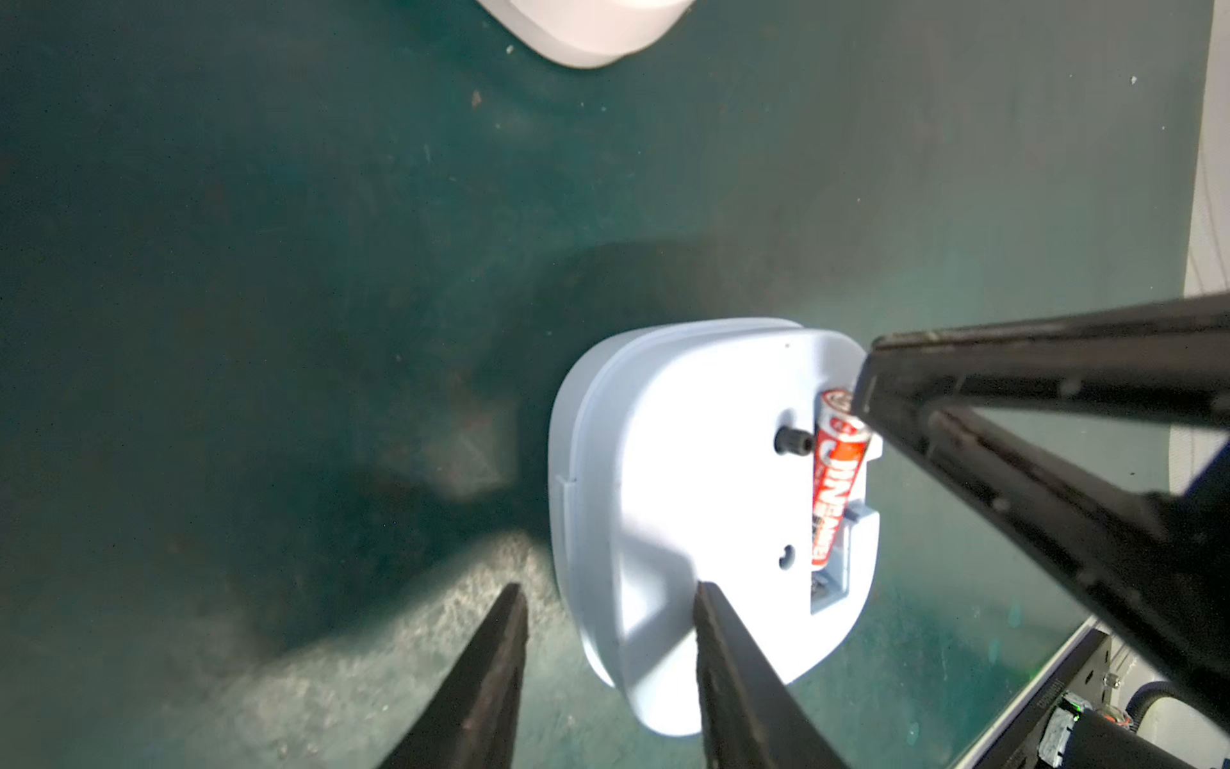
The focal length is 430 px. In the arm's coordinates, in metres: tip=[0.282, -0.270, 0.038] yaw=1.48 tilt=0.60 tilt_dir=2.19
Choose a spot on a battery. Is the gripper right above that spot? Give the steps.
Battery: at (843, 436)
Going straight down, the gripper lands at: (610, 616)
Gap right in the picture ≈ 0.056 m
Gap up in the picture ≈ 0.035 m
Picture right, in the arm's axes = (cos(yaw), sin(yaw)) = (cos(1.48), sin(1.48)) = (0.091, 0.996)
Picture up, in the arm's axes = (-sin(yaw), cos(yaw)) = (-0.996, 0.091)
Move = gap right × picture right + gap up × picture up = 0.056 × (0.091, 0.996) + 0.035 × (-0.996, 0.091) = (-0.030, 0.059) m
Goal = tip + move = (0.282, -0.270) + (-0.030, 0.059) = (0.252, -0.211) m
Length of the move = √((-0.030)² + 0.059²) = 0.066 m
Lined up (within 0.02 m)? 0.066 ≥ 0.02, so no
